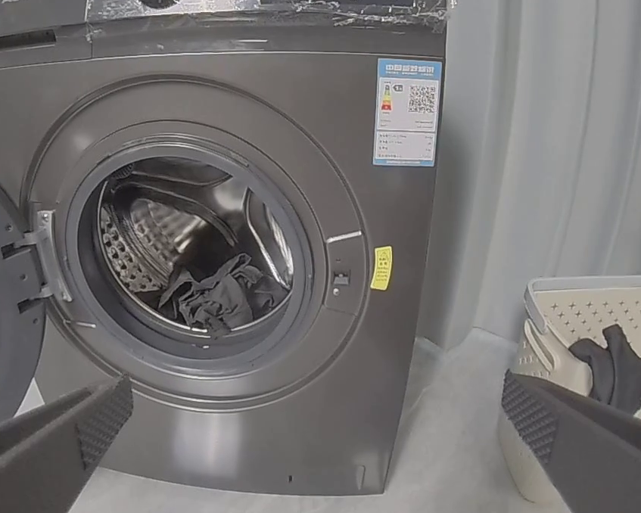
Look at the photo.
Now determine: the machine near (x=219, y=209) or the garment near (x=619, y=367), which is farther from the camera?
the machine

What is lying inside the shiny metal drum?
Dark, crumpled fabric

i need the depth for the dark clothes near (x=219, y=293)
23.7 inches

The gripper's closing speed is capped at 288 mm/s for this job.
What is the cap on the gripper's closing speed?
288 mm/s

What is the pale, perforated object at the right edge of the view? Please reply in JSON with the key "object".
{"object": "laundry basket"}

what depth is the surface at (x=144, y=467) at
25.4 inches

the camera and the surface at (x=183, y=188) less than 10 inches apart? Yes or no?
no

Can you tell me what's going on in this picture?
A gripper's two jaws face a dark grey front-loading appliance with its round door open and some dark fabric inside, while a pale basket stands off to the right.

